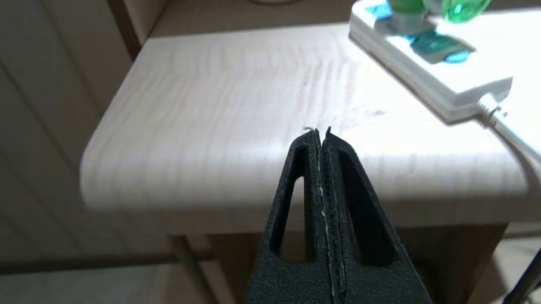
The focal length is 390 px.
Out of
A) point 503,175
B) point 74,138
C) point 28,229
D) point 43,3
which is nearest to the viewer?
point 503,175

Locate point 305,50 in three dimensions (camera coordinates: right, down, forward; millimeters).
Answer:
(36, -102, 389)

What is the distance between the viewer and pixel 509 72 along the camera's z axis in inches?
10.81

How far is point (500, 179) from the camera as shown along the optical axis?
0.267 m

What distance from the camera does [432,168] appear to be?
0.273 meters

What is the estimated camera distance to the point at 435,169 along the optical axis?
27.3 cm

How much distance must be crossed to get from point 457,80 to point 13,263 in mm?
1248

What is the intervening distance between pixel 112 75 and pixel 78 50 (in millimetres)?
55

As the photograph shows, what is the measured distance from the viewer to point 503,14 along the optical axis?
1.228 ft

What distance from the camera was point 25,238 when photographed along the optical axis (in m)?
0.989

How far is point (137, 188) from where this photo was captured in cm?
30.4

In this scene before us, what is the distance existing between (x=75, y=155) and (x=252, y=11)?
47.5 cm

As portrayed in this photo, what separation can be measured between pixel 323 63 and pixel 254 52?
73 millimetres

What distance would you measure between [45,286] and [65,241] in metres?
0.186

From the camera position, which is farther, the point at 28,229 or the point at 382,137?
the point at 28,229

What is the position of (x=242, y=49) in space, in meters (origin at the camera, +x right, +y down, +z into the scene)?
(-0.027, -0.105, 0.403)

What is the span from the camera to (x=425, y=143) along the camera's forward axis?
0.280m

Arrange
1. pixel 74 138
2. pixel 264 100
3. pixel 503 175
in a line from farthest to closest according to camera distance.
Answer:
pixel 74 138, pixel 264 100, pixel 503 175

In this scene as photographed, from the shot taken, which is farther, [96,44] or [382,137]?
[96,44]

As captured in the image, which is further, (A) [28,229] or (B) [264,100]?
(A) [28,229]

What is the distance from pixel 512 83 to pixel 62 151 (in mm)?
719

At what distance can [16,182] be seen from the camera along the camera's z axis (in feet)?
2.640

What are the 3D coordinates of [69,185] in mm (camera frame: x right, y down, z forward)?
(-410, 70, 812)
